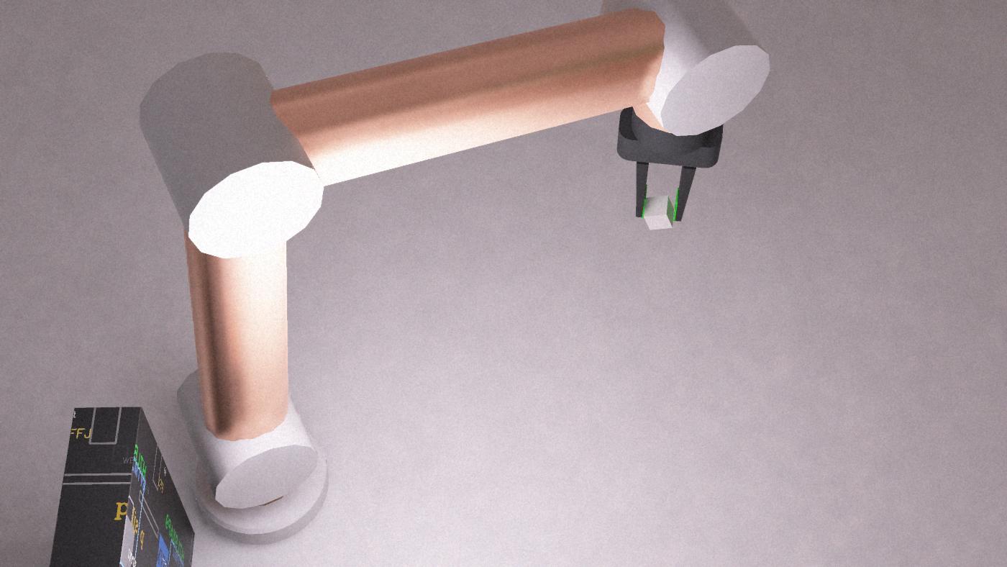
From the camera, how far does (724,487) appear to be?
61.26 inches

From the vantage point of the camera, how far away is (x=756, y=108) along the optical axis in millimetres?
1837

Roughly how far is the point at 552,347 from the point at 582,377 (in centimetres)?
5.0

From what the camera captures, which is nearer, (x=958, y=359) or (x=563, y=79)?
(x=563, y=79)

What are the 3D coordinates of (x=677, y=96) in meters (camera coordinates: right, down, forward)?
(0.144, -0.154, 1.219)

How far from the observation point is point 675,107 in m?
1.230

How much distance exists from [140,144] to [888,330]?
36.00 inches

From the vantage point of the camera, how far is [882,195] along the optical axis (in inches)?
69.49

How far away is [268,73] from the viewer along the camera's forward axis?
6.111 feet

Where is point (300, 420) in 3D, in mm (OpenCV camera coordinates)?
(-198, 134, 1438)

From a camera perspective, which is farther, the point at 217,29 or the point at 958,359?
the point at 217,29

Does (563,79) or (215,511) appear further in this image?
(215,511)

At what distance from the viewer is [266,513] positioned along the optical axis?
58.99 inches

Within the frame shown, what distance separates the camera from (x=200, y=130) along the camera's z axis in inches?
41.97

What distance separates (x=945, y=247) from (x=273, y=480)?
32.66 inches

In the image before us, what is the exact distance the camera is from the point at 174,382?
1.620 m

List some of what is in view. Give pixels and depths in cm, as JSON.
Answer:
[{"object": "cube", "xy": [659, 212], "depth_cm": 146.3}]

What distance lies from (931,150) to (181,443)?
95.6 centimetres
